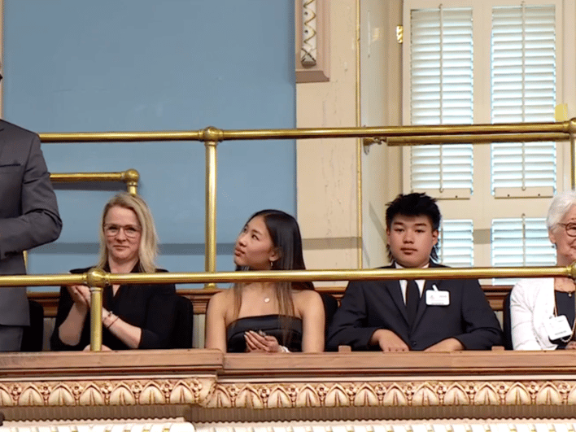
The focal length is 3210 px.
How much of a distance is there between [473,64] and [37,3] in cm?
215

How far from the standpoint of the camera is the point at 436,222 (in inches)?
450

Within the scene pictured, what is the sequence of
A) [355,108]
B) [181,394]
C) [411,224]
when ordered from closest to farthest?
[181,394], [411,224], [355,108]

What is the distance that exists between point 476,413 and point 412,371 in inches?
9.4

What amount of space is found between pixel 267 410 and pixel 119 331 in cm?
92

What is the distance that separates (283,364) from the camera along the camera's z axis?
9628mm

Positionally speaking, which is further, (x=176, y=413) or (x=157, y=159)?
(x=157, y=159)

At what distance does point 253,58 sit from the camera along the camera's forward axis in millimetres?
13948

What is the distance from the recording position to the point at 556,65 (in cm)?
1500

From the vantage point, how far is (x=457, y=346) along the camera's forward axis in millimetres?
10599

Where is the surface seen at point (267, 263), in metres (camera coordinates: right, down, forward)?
(-0.07, 0.16, 11.17)

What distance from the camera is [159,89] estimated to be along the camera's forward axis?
1405cm

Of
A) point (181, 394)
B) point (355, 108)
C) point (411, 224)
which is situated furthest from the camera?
point (355, 108)

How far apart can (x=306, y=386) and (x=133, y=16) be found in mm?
4812

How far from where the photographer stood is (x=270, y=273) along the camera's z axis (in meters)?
9.66

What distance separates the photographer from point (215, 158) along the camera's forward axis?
12.0 metres

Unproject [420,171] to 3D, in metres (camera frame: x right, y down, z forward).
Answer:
(0.62, -0.21, 15.03)

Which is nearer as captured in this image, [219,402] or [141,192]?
[219,402]

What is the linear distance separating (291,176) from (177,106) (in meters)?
0.63

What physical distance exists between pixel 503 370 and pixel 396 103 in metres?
5.75

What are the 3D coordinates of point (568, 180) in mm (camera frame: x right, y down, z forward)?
(1285, -164, 14732)

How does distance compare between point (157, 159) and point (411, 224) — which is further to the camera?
point (157, 159)

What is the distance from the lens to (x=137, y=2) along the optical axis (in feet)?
46.5
